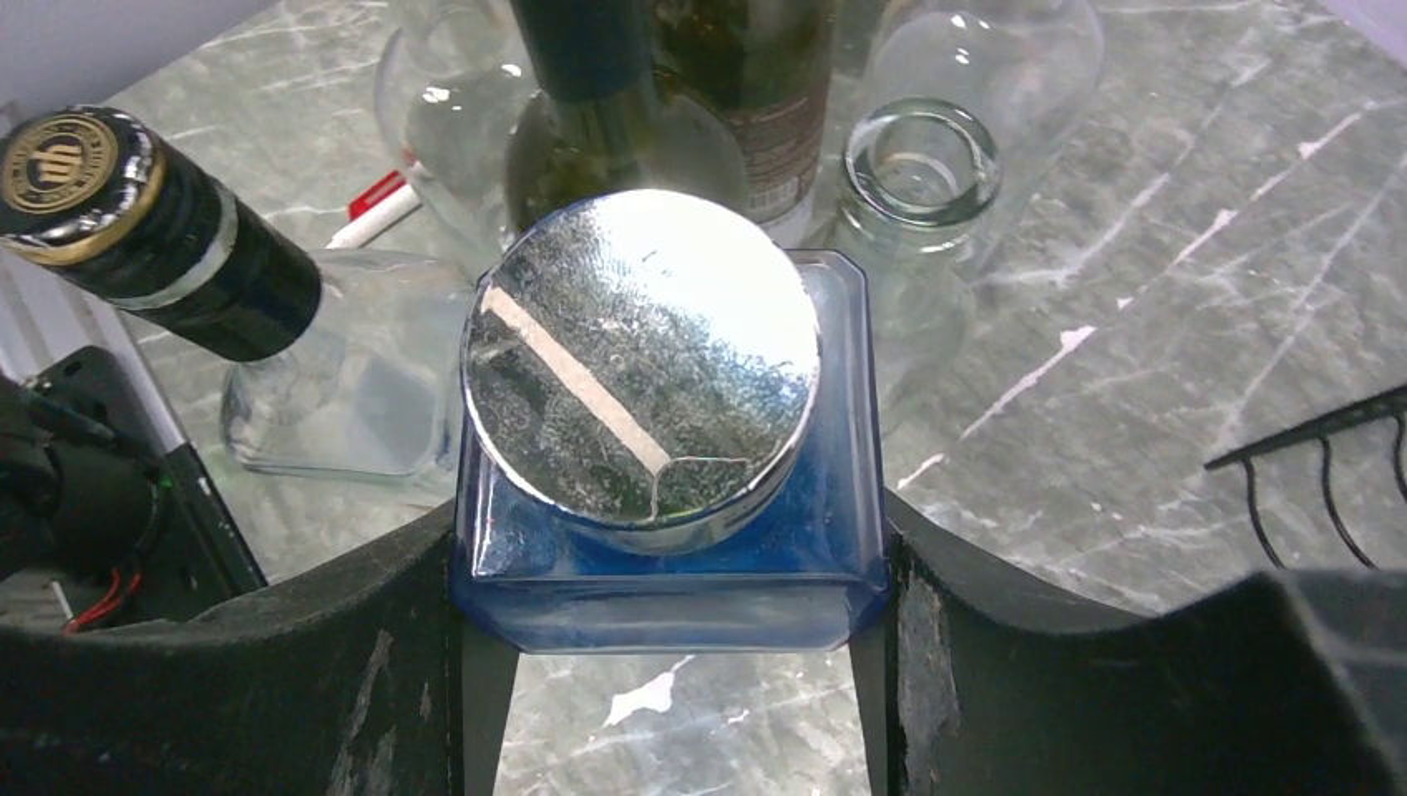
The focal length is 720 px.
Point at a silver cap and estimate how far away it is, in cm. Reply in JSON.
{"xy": [642, 339], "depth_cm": 7.9}
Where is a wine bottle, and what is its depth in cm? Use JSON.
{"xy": [618, 131], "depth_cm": 17.5}
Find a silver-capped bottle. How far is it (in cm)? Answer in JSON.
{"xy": [671, 471], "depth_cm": 7.4}
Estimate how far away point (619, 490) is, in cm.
7.4
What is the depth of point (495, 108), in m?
0.279
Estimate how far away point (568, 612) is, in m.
0.100
